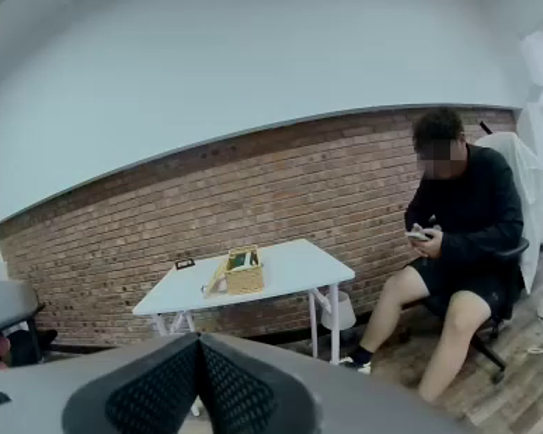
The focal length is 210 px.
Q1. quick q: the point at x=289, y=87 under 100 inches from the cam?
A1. Yes.

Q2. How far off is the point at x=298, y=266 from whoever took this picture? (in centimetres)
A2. It's 85.6 centimetres away.

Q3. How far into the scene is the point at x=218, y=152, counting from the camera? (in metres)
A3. Its depth is about 1.260 metres.

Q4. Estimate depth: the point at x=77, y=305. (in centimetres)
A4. About 116.5 centimetres from the camera.

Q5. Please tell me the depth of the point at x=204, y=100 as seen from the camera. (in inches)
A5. About 43.5 inches from the camera.

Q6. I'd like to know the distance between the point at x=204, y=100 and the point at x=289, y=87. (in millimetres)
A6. Roughly 498 millimetres.

